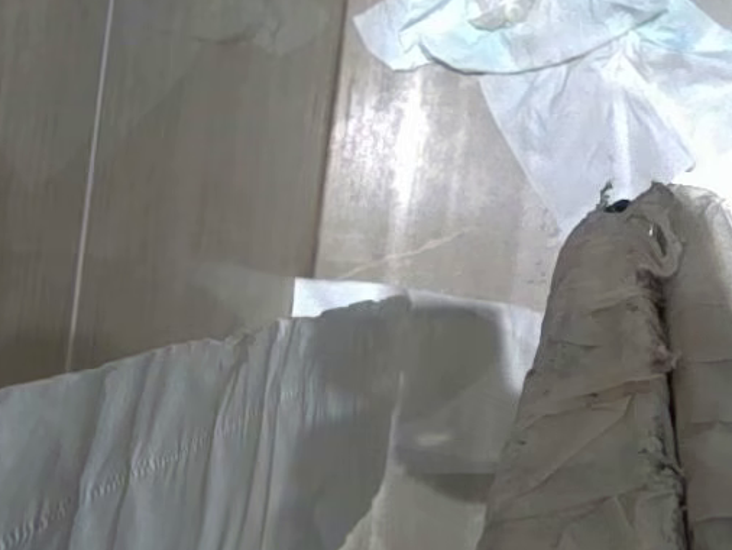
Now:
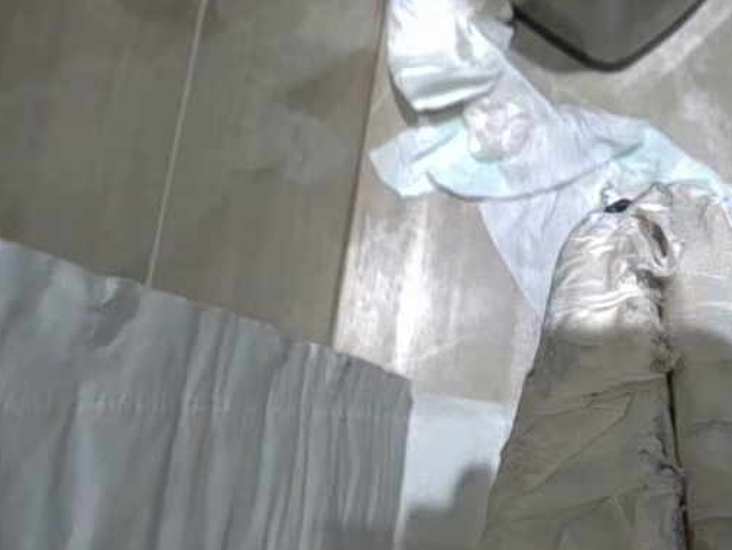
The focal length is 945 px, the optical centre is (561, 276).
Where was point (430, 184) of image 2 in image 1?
[423, 56]
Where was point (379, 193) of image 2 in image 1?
[366, 65]
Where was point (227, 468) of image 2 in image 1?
[162, 530]
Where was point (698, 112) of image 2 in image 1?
out of view
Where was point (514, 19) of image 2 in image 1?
out of view
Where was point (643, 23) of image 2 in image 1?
out of view
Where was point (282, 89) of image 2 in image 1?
out of view
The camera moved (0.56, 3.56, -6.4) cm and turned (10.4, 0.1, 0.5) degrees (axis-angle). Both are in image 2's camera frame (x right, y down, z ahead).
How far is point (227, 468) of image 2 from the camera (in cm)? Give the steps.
In image 1: (162, 530)
Lens distortion: small
Corrected for the turn = (162, 530) rotated by (-10.4, -0.1, -0.5) degrees = (135, 730)
Disparity in y = 730 - 468 = 262 px
Pixels from centre = 730 - 276 = 454 px
Depth = (focal length * move down - pixels from centre * move ahead) / disparity = (945 * 3.56 - 454 * (-6.4)) / 262 = (3364.2 - (-2905.6)) / 262 = 6269.8 / 262 = 23.9 cm
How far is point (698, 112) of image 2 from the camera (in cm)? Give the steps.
In image 1: out of view, so can't triangulate
Depth by eye ~ 67.3 cm
